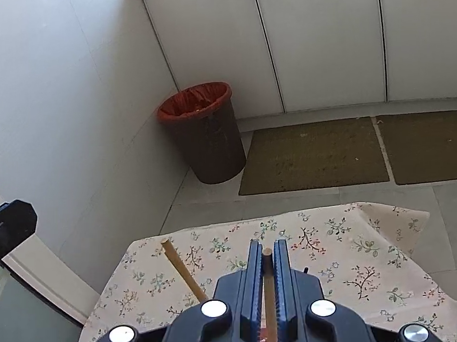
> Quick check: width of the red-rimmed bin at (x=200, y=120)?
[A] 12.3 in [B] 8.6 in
B
